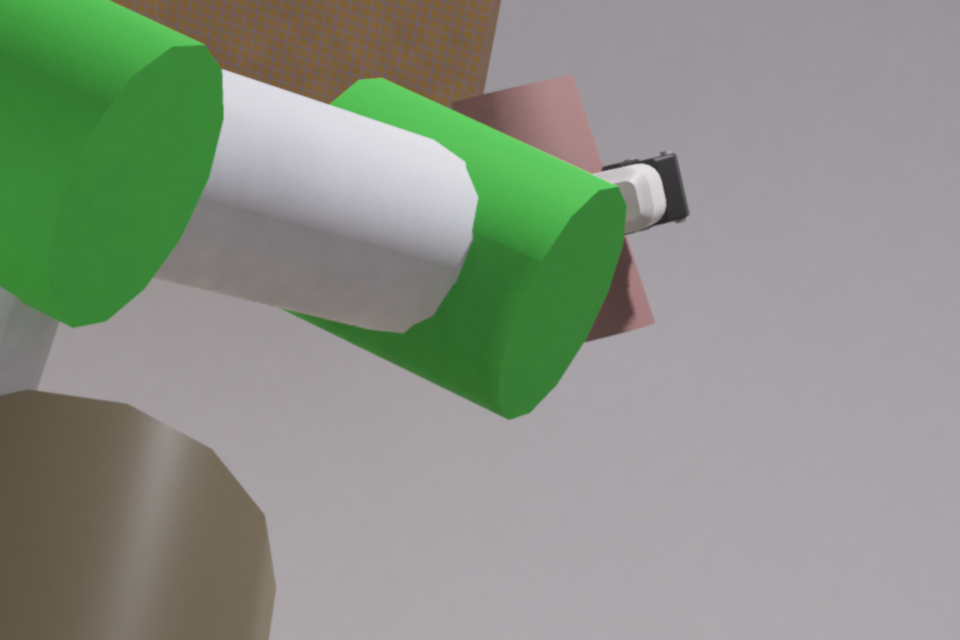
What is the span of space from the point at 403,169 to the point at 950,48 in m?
2.61

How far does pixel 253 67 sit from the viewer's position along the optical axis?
9.974ft

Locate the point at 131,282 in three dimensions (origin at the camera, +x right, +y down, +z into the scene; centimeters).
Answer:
(-9.7, -1.0, 93.1)

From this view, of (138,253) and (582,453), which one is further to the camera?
(582,453)

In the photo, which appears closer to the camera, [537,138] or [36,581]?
[36,581]

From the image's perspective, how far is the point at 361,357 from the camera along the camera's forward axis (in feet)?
9.88

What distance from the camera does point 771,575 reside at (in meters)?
2.87

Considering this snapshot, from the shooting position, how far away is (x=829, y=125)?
11.252 feet

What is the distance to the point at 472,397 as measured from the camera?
3.601 feet

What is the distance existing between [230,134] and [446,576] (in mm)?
1860

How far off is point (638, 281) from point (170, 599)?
2.857 ft

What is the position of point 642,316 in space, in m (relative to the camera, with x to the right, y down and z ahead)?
(0.066, -0.001, 1.363)

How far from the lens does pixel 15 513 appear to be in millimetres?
509

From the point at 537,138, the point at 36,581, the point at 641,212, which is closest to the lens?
the point at 36,581

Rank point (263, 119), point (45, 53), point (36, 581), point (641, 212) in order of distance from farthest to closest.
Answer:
point (641, 212) → point (263, 119) → point (45, 53) → point (36, 581)

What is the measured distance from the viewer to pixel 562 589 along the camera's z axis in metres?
2.81

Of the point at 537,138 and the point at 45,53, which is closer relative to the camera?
the point at 45,53

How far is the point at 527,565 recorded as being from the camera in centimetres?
282.7

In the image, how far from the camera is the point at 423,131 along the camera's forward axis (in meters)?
1.09

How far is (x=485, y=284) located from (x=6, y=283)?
0.21 metres

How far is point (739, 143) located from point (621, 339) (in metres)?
0.37

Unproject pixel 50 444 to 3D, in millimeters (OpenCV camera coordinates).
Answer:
(-67, 19, 523)

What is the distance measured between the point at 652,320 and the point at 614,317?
0.088ft
